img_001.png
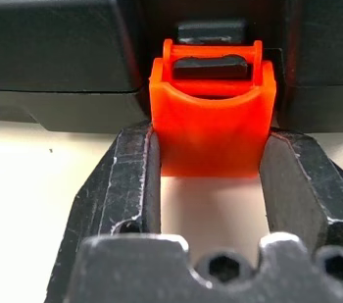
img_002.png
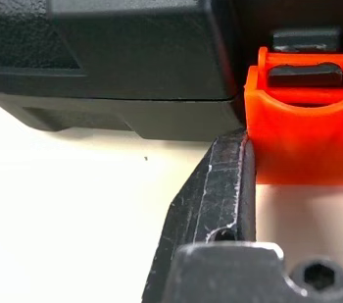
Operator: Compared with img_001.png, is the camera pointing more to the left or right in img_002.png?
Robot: left
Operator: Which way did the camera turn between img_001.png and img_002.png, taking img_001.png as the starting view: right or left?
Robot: left
